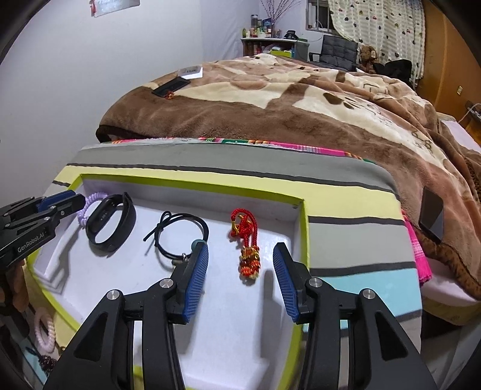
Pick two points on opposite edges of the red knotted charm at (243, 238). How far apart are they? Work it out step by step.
Real span: about 5.7 cm
Endpoints: (241, 208), (247, 279)
Apparent span = sqrt((247 - 241)^2 + (279 - 208)^2) = 71 px
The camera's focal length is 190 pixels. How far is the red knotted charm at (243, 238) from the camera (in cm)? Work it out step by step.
Distance from the camera = focal length * real span / apparent span = 190 * 5.7 / 71 = 15.3 cm
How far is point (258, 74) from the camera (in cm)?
70.9
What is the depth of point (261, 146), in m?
0.230
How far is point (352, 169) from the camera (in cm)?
19.9
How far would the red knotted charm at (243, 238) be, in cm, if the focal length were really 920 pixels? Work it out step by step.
Distance from the camera = focal length * real span / apparent span = 920 * 5.7 / 71 = 73.9 cm
